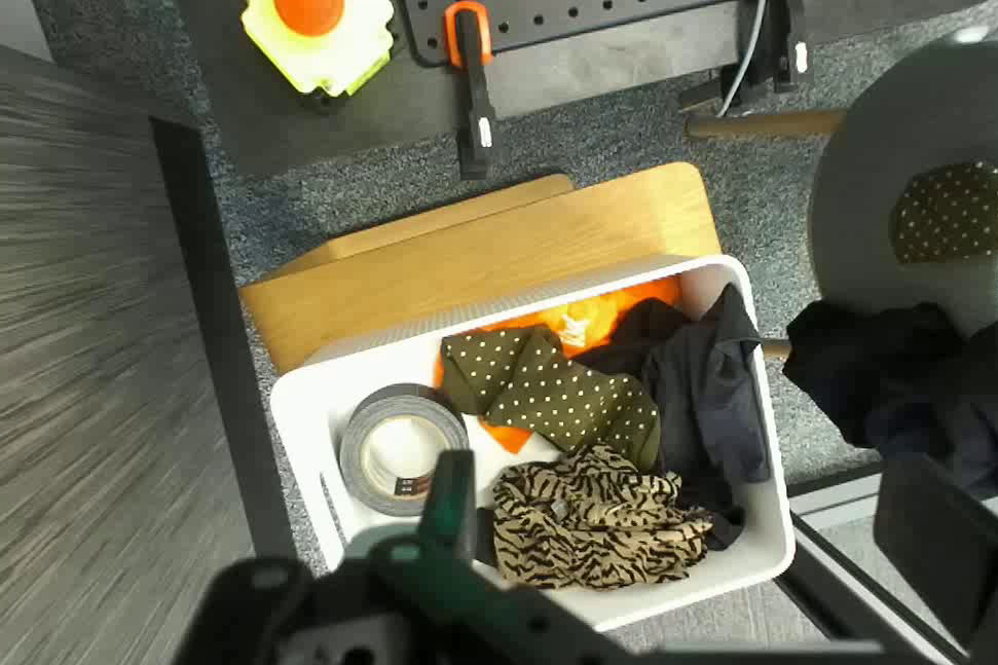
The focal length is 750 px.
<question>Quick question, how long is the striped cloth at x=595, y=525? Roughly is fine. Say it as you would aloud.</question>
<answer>Twenty centimetres</answer>
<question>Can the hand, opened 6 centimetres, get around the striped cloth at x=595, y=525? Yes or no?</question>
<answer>No</answer>
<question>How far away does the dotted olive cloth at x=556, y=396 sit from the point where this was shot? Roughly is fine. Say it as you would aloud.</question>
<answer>Sixty-eight centimetres</answer>
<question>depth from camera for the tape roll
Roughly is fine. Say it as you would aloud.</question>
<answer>Seventy-three centimetres</answer>
